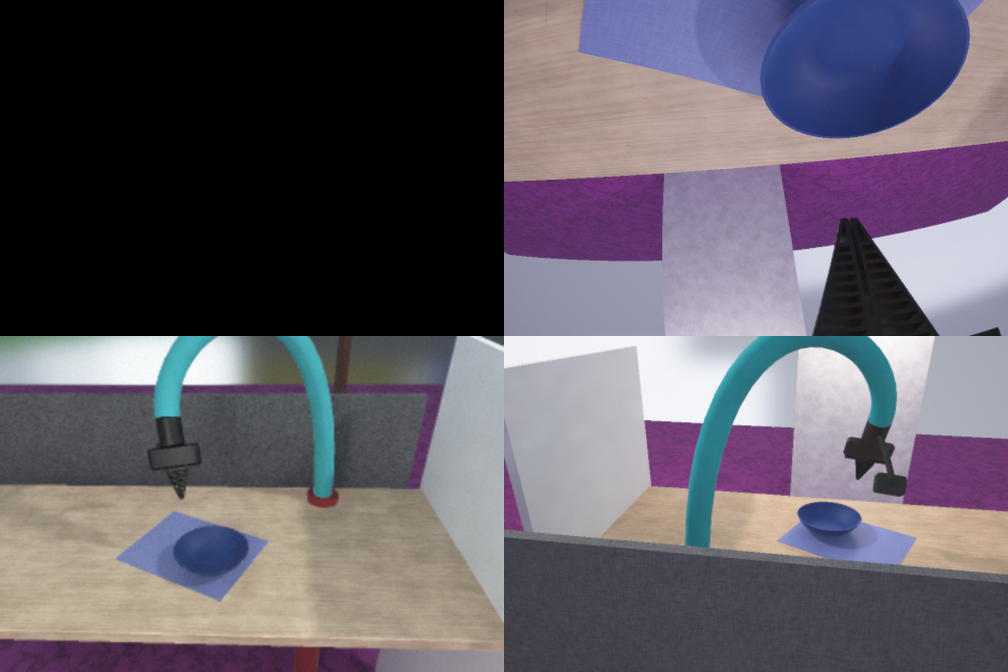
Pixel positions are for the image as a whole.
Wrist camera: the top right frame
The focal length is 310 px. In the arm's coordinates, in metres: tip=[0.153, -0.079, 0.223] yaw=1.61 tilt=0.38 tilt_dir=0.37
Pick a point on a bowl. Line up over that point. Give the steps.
Bowl: at (864, 55)
Where the gripper would land: (794, 30)
Offset right in the picture: about 0.067 m
Offset up in the picture: about -0.039 m
Picture right, in the arm's axes = (cos(yaw), sin(yaw)) = (cos(1.61), sin(1.61)) = (-0.039, 0.999)
Picture up, in the arm's axes = (-sin(yaw), cos(yaw)) = (-0.999, -0.039)
Move = offset right * picture right + offset up * picture up = 0.067 * (-0.039, 0.999) + (-0.039) * (-0.999, -0.039) = (0.036, 0.068) m
Goal = tip + move = (0.153, -0.079) + (0.036, 0.068) = (0.189, -0.011) m
Length of the move = sqrt(0.036^2 + 0.068^2) = 0.077 m
Lined up to begin with (within 0.02 m)? 0.077 >= 0.02, so no
